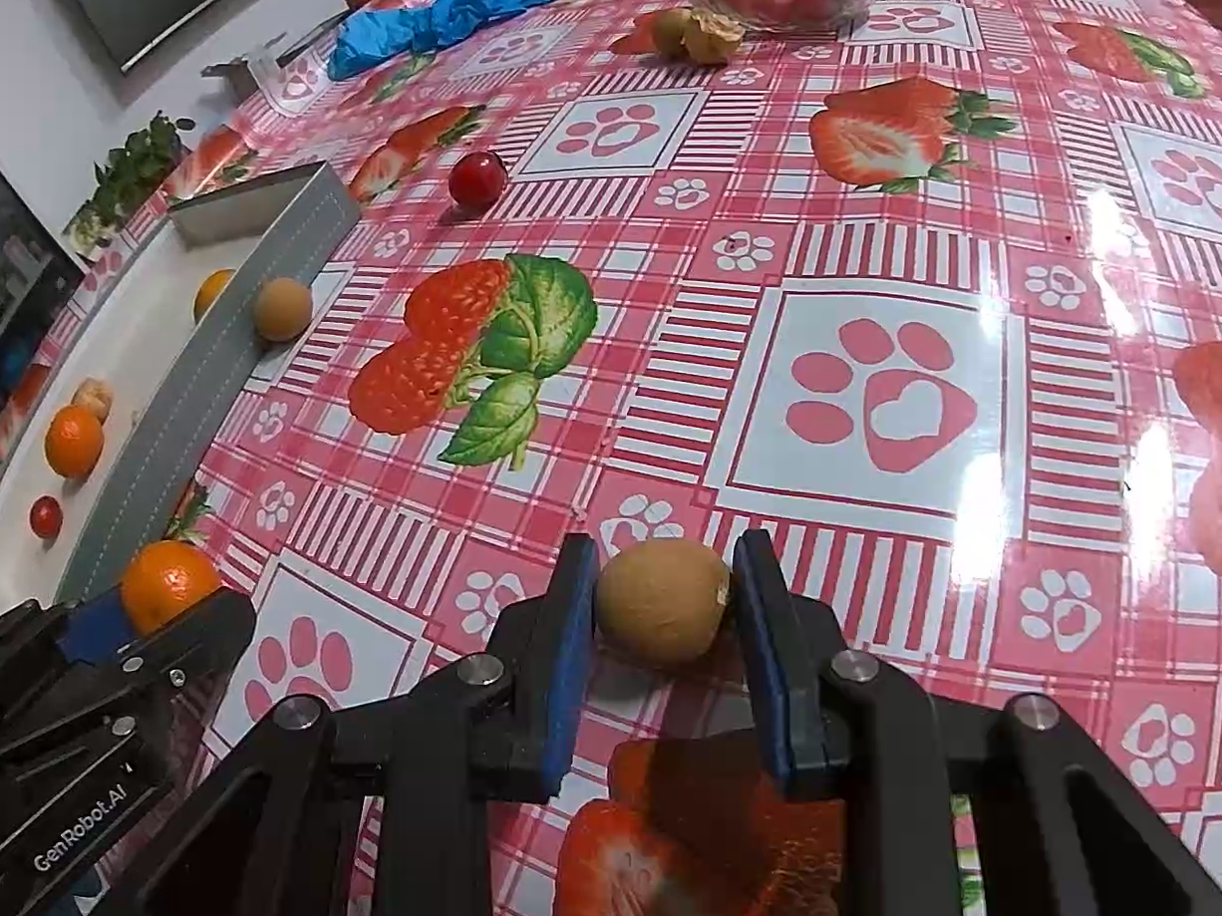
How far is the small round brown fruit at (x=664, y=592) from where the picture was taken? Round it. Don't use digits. Eleven centimetres.
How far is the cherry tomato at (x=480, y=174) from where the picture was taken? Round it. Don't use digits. Twenty-three centimetres.
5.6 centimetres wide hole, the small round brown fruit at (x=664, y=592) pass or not Yes.
